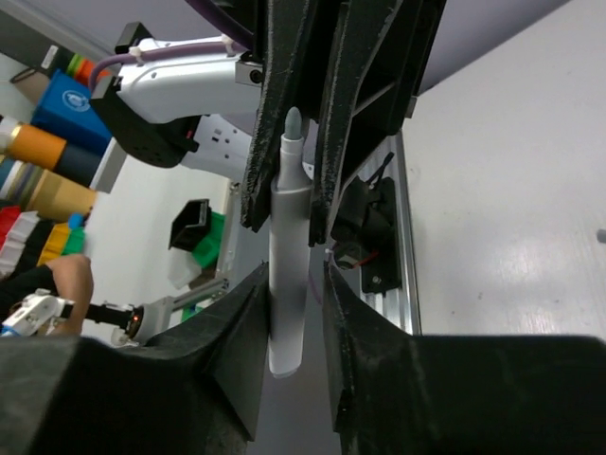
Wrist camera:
Tell me if the point at (530, 55) is farther away than the point at (221, 439). Write 1 for yes and 0 for no.
Answer:
1
Determine whether the point at (539, 85) is positioned farther from the camera than the point at (43, 135). Write 1 for yes and 0 for no.
Answer:
0
Tell me how far it is between the point at (321, 294) and the point at (221, 439). [cm] Number only.
Answer:
59.7
What's the depth of the point at (178, 142) in this frame, in cm? Number only.
Answer:
40.1
